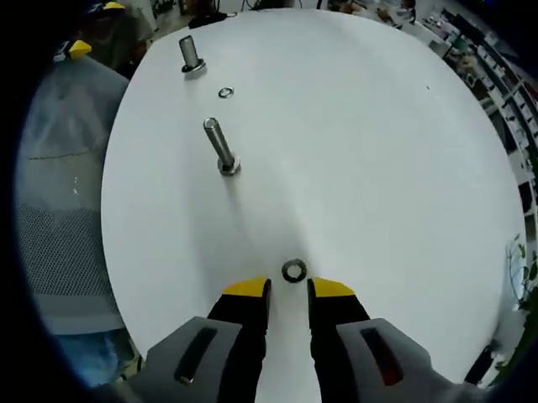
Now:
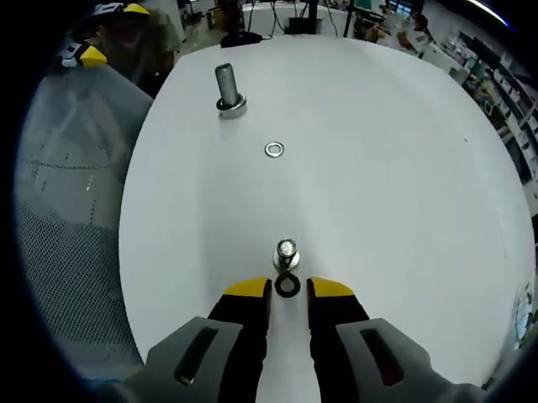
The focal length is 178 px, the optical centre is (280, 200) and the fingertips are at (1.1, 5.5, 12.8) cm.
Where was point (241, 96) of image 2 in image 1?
[202, 60]
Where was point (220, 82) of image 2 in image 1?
[184, 51]
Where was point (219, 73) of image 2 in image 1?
[182, 44]
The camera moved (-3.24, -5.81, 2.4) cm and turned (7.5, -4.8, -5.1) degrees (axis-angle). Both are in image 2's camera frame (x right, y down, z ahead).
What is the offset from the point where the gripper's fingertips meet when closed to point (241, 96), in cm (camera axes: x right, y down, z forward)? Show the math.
In image 1: (202, 60)
Lens distortion: too large to triangulate
Estimated depth ≈ 18.9 cm
Right of the camera ≈ -4.8 cm
Down from the camera ≈ -12.8 cm
Offset = (right, down, depth) - fingertips = (-4.8, -12.8, 18.9) - (1.1, 5.5, 12.8) = (-5.9, -18.3, 6.1) cm
Between the fingers? no
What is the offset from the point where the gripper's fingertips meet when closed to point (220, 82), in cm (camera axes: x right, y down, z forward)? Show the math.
In image 1: (184, 51)
Lens distortion: too large to triangulate
Estimated depth ≈ 15.5 cm
Right of the camera ≈ -6.5 cm
Down from the camera ≈ -12.9 cm
Offset = (right, down, depth) - fingertips = (-6.5, -12.9, 15.5) - (1.1, 5.5, 12.8) = (-7.6, -18.4, 2.7) cm
Between the fingers? no
